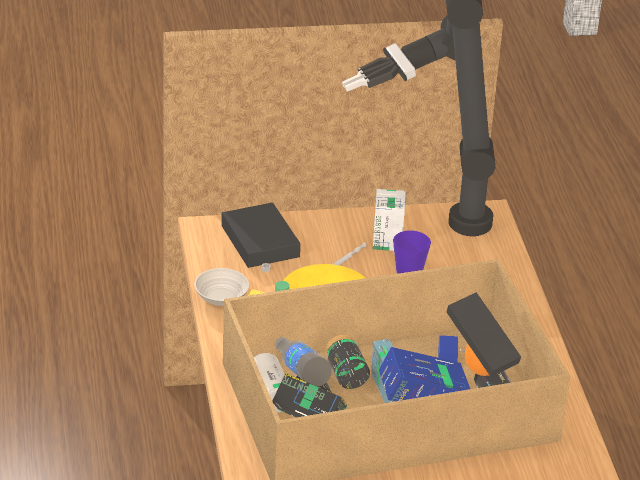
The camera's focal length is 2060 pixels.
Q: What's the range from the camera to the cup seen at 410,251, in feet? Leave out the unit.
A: 15
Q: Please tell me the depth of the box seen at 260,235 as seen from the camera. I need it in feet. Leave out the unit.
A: 15
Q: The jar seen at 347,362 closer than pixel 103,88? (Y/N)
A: Y
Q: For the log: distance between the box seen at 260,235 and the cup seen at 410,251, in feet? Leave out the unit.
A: 1
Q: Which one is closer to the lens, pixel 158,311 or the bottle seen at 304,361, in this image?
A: bottle seen at 304,361
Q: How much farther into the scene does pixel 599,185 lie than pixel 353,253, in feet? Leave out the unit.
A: 5
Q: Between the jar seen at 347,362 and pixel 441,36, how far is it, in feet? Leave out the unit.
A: 3
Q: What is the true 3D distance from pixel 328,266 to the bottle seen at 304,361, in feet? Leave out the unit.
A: 2
